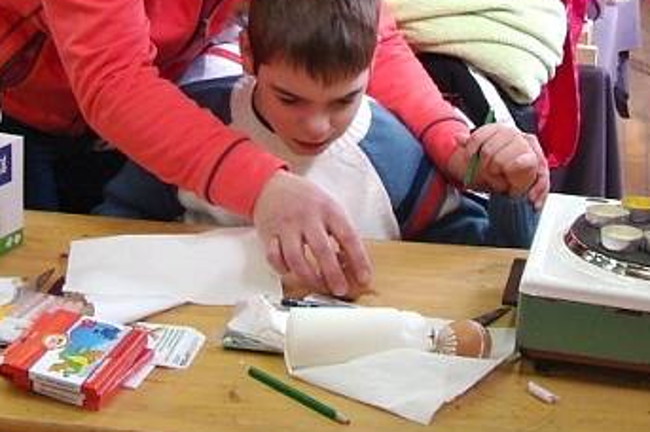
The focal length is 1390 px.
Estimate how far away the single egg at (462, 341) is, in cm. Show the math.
Edges: (433, 336), (491, 341)
Physical span parallel to the image plane ≈ 5.0 cm
Apparent span = √((491 − 433)² + (341 − 336)²) = 58 px
Depth = focal length × physical span / apparent span = 1390 × 5.0 / 58 = 119.8 cm
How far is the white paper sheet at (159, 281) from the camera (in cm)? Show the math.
Edges: (63, 288), (272, 268)
Physical span parallel to the image plane ≈ 20.0 cm
Apparent span = √((272 − 63)² + (288 − 268)²) = 210 px
Depth = focal length × physical span / apparent span = 1390 × 20.0 / 210 = 132.4 cm
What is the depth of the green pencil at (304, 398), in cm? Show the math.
Edges: (247, 368), (349, 423)
Physical span parallel to the image plane ≈ 9.3 cm
Apparent span = √((349 − 247)² + (423 − 368)²) = 116 px
Depth = focal length × physical span / apparent span = 1390 × 9.3 / 116 = 111.4 cm
